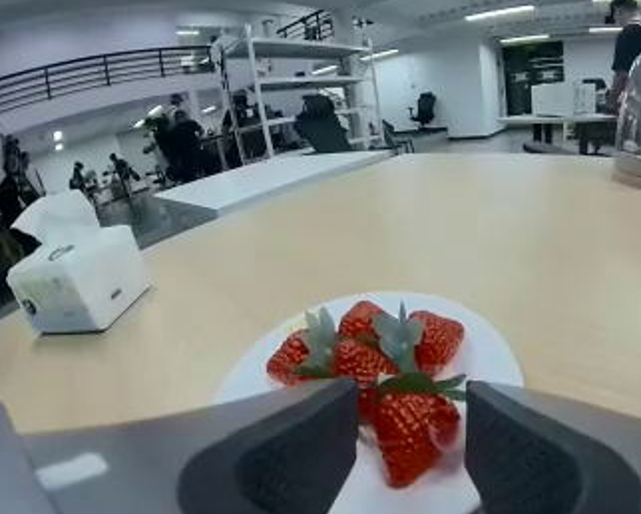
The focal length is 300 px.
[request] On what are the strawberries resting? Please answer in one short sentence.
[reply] The strawberries are resting on a white plate.
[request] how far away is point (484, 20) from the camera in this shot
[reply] 3.830m
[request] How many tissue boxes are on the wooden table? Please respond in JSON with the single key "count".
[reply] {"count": 1}
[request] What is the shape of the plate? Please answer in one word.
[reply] Round
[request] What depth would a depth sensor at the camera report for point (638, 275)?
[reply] 0.142m
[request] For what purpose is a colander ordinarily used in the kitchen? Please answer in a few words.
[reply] Draining water from food
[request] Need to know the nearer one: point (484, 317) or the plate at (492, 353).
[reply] the plate at (492, 353)
